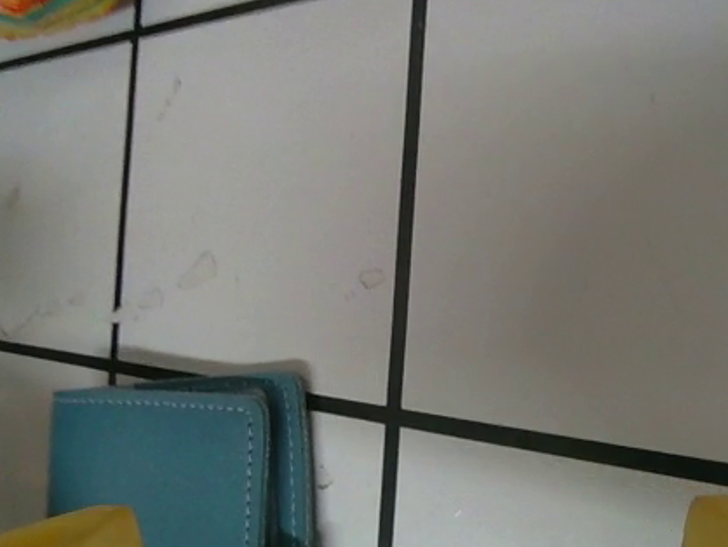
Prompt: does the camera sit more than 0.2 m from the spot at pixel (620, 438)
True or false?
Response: False.

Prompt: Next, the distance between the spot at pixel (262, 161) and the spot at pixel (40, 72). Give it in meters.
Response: My estimate is 0.112 m.

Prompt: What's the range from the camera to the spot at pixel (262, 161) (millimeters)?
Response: Looks like 178 mm.

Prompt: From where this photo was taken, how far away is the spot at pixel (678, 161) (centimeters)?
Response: The spot at pixel (678, 161) sits about 12.0 cm away.

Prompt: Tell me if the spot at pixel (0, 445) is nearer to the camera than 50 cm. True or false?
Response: True.

